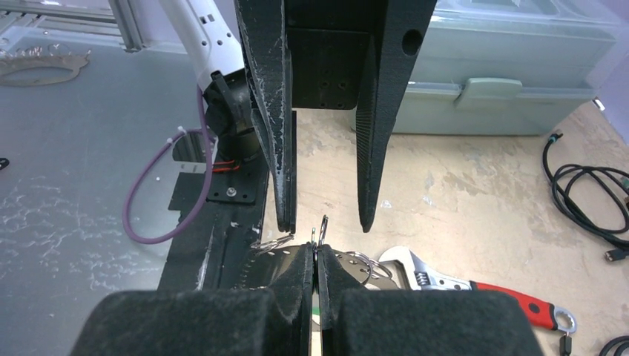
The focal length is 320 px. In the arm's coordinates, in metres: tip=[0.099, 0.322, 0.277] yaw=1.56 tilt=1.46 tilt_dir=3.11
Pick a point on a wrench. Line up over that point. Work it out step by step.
Wrench: at (424, 279)
Spot straight below the gripper: (291, 347)
Offset right in the picture ~ 0.165 m
Offset up in the picture ~ 0.078 m
Picture right, in the arm's axes = (cos(yaw), sin(yaw)) = (cos(1.56), sin(1.56)) = (0.011, 1.000)
Picture up, in the arm's axes = (-sin(yaw), cos(yaw)) = (-1.000, 0.011)
Move = offset right * picture right + offset up * picture up = 0.165 * (0.011, 1.000) + 0.078 * (-1.000, 0.011) = (-0.076, 0.166) m
Target = tip + move = (0.099, 0.322) + (-0.076, 0.166) = (0.023, 0.488) m
Length of the move = sqrt((-0.076)**2 + 0.166**2) = 0.183 m
Already lined up (within 0.02 m)? 0.183 >= 0.02, so no
